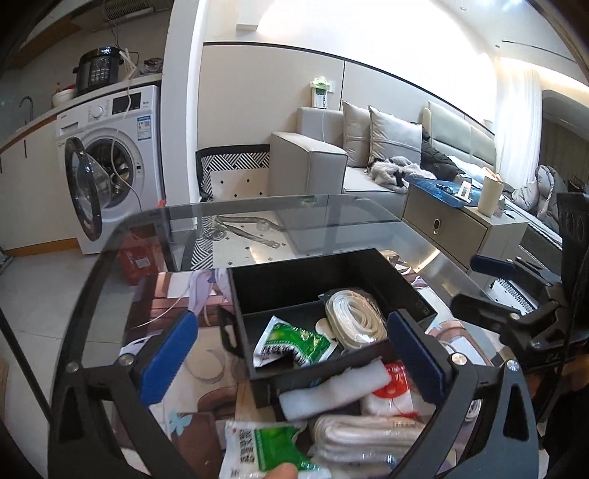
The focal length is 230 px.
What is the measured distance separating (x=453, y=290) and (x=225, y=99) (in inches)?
62.42

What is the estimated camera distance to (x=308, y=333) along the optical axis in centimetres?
22.7

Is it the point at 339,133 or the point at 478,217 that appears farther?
the point at 339,133

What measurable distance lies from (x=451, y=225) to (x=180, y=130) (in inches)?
47.13

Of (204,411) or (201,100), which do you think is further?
(201,100)

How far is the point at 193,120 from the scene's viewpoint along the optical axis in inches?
41.39

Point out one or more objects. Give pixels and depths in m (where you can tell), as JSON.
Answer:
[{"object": "red-and-white pack", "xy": [397, 394], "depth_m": 0.157}, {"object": "black box", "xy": [288, 283], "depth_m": 0.248}, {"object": "glass table", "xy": [154, 236]}]

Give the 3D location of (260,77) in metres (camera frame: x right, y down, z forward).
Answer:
(-0.224, -1.135, 1.220)

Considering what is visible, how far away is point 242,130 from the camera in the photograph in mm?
1407

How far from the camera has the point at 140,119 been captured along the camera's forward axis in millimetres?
712

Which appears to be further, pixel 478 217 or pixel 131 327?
pixel 478 217

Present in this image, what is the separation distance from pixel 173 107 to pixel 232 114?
2.037 feet

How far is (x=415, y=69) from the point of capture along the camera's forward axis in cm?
141.6

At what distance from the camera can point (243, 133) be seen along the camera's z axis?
141.6cm

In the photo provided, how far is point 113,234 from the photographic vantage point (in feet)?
1.257

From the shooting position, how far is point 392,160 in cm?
123.2

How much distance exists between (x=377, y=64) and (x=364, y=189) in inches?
51.50

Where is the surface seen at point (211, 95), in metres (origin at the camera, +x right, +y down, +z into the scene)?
(-0.545, -0.995, 1.201)
